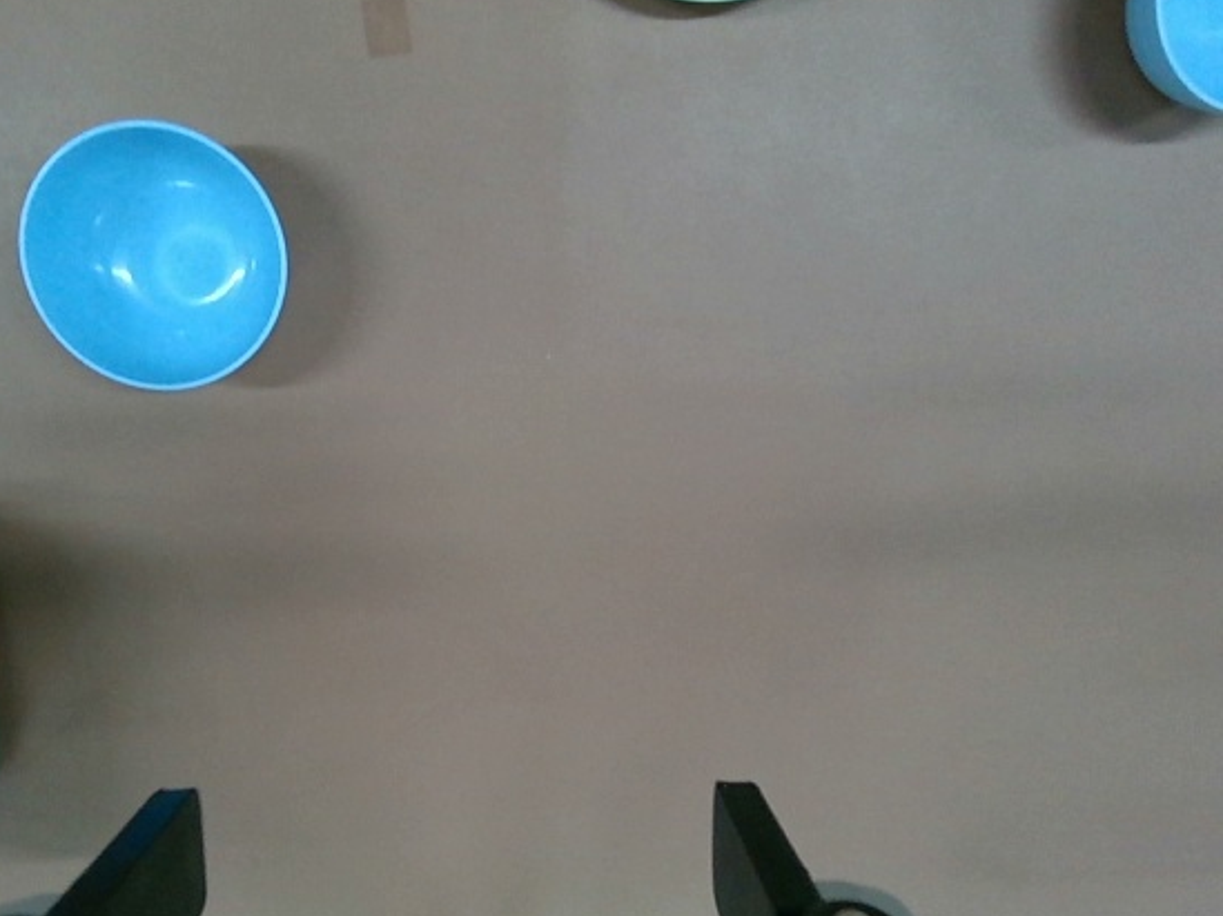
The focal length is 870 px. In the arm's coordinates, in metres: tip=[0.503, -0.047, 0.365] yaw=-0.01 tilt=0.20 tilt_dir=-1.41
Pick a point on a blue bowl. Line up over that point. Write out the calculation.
Blue bowl: pixel (150, 232)
Spot straight below the gripper: (478, 407)
Error right in the image ≈ -0.182 m
Error up in the image ≈ 0.106 m
Image right, in the arm's axes = (cos(yaw), sin(yaw)) = (cos(-0.01), sin(-0.01)) = (1.000, -0.010)
Image up, in the arm's axes = (-sin(yaw), cos(yaw)) = (0.010, 1.000)
Move = error right × image right + error up × image up = -0.182 × (1.000, -0.010) + 0.106 × (0.010, 1.000) = (-0.181, 0.108) m
Target = tip + move = (0.503, -0.047) + (-0.181, 0.108) = (0.322, 0.061) m
Distance to move = √((-0.181)² + 0.108²) = 0.211 m
Already lined up (within 0.02 m)? 0.211 ≥ 0.02, so no
